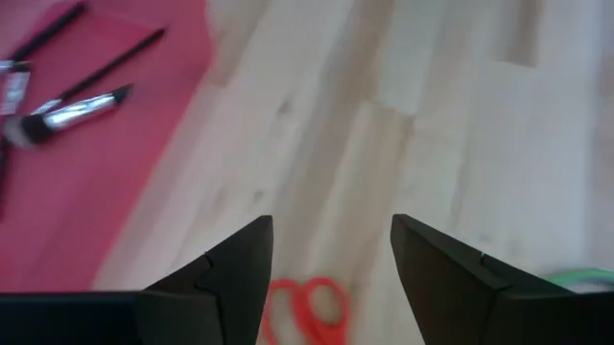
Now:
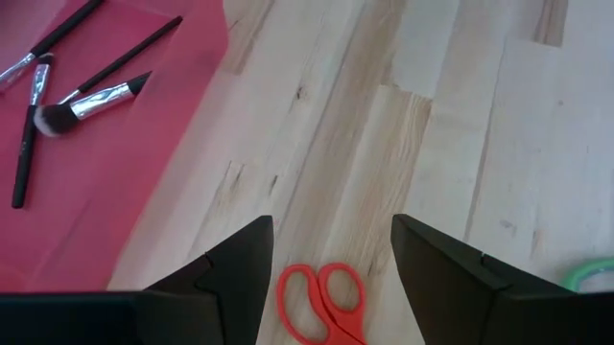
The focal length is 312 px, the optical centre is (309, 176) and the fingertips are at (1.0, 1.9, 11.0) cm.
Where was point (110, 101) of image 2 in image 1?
[92, 111]
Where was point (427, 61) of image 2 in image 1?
[409, 80]
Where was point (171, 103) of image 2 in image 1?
[154, 116]
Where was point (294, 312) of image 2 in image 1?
[277, 328]
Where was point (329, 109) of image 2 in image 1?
[314, 125]
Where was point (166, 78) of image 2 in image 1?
[150, 90]
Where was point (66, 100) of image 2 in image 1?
[46, 109]
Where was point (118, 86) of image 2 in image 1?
[99, 97]
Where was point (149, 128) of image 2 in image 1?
[131, 142]
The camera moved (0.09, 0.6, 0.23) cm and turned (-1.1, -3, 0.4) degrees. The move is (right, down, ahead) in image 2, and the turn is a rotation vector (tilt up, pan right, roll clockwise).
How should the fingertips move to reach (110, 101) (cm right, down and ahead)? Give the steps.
Match in image 1: (92, 111)
Lens distortion: small
Corrected for the turn = (92, 111) rotated by (1.1, 3, -0.4) degrees = (114, 108)
Parallax in y = 108 - 101 = 7 px, too small to triangulate
Depth ≈ 24.8 cm
Right of the camera ≈ -16.0 cm
Down from the camera ≈ -6.0 cm
From the fingertips = (right, down, depth) - fingertips = (-16.0, -6.0, 24.8) - (1.0, 1.9, 11.0) = (-17.0, -7.9, 13.8) cm
Between the fingers? no
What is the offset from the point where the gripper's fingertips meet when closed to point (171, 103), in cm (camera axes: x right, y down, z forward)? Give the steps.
Match in image 1: (154, 116)
Lens distortion: small
Corrected for the turn = (154, 116) rotated by (1.1, 3, -0.4) degrees = (173, 112)
Parallax in y = 112 - 103 = 9 px, too small to triangulate
Depth ≈ 21.0 cm
Right of the camera = (x - centre x) × depth / focal length = (171 - 309) × 21.0 / 312 = -9.3 cm
Down from the camera = (y - centre y) × depth / focal length = (103 - 176) × 21.0 / 312 = -4.9 cm
From the fingertips = (right, down, depth) - fingertips = (-9.3, -4.9, 21.0) - (1.0, 1.9, 11.0) = (-10.3, -6.8, 10.0) cm
Between the fingers? no
